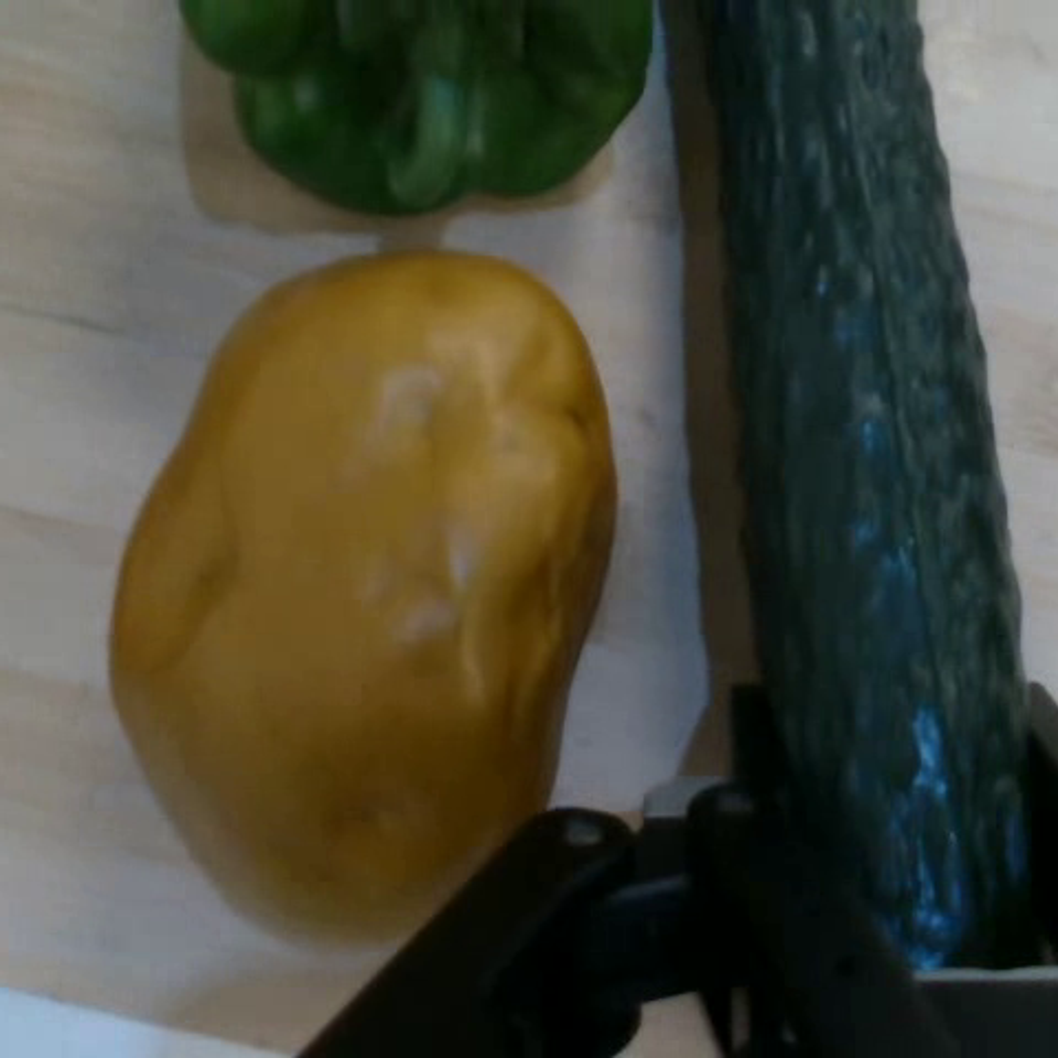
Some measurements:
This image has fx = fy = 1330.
Would a person facing the camera see the potato to the left of the cucumber? Answer in JSON. -> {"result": "no"}
Once the picture is given a quarter turn to the left, is the potato positioned higher or lower than the cucumber? Answer in JSON. -> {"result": "lower"}
